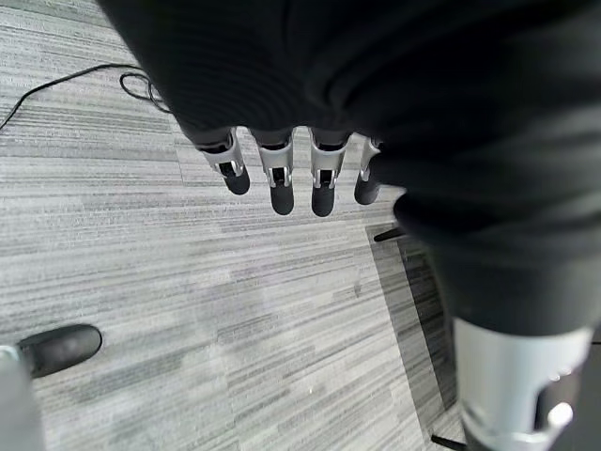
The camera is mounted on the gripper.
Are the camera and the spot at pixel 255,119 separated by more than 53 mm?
yes
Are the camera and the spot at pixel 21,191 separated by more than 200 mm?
yes
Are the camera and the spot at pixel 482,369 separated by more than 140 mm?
no
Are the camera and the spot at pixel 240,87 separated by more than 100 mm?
no
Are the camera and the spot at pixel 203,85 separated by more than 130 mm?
no
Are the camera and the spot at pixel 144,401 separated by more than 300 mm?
yes
